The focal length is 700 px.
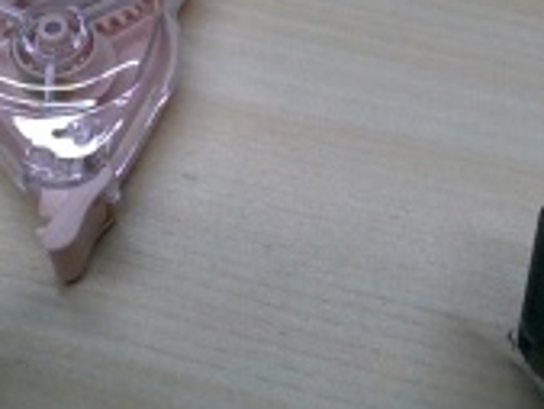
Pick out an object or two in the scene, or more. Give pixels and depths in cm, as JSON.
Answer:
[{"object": "dispenser", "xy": [62, 11], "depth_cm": 11.6}]

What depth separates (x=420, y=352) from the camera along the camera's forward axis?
109 millimetres

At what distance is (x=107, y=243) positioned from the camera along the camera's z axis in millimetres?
111

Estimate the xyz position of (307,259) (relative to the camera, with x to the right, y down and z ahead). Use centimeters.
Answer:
(0.5, 0.9, 11.4)

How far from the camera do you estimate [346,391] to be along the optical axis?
105 mm

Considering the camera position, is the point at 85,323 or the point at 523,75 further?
the point at 523,75

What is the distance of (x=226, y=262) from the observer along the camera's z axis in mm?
112

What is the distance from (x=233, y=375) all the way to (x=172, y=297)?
0.049 feet

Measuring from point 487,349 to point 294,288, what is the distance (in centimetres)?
3.0

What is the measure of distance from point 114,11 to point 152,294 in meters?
0.050

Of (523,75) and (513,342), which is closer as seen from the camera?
(513,342)

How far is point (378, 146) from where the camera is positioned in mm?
126

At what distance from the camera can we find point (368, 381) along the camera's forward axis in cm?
10.6

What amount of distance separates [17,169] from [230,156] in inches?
1.44

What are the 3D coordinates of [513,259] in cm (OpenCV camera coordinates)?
(3.8, 0.9, 11.9)

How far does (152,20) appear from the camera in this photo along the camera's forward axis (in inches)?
4.73

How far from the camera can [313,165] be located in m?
0.123
